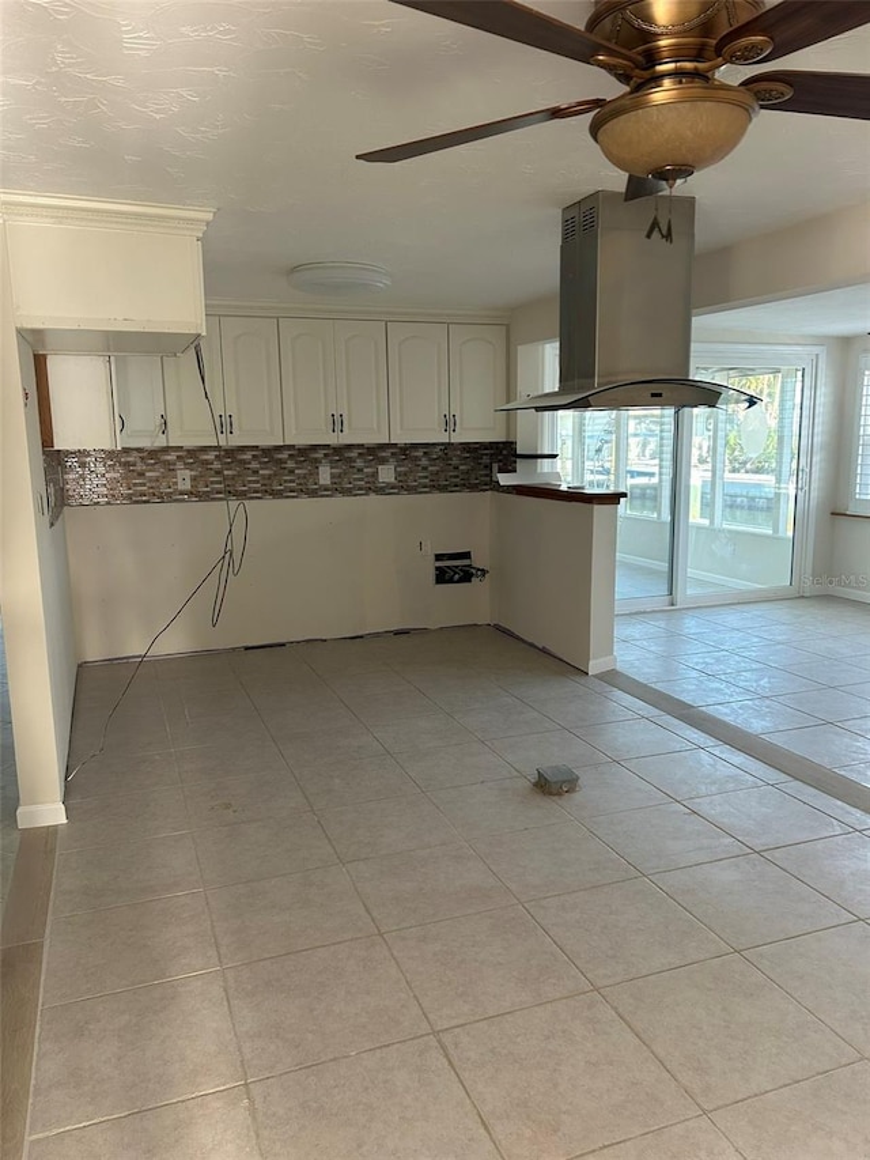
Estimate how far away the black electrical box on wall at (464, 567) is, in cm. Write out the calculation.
Edge pixels: (433, 574), (487, 570)
Physical span: about 38.5 cm
Span in pixels = sqrt((487 - 433)^2 + (574 - 570)^2) = 54 px
Focal length: about 810 px
Distance = focal length * physical span / span in pixels = 810 * 38.5 / 54 = 577.5 cm
